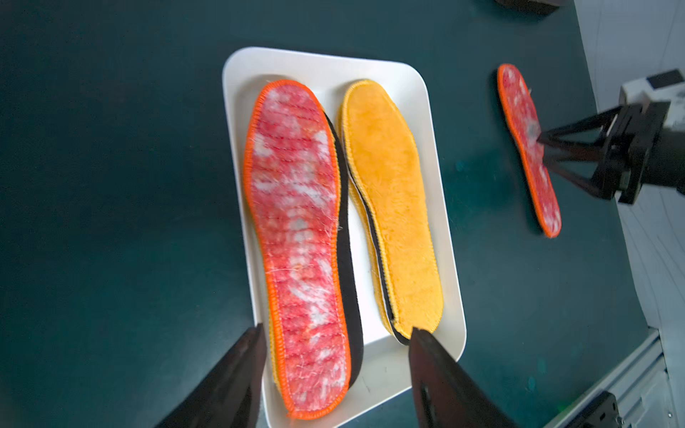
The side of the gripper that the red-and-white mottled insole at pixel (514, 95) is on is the right.
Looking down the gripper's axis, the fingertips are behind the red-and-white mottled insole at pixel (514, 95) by twelve inches.
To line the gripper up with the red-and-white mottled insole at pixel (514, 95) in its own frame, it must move three inches up.
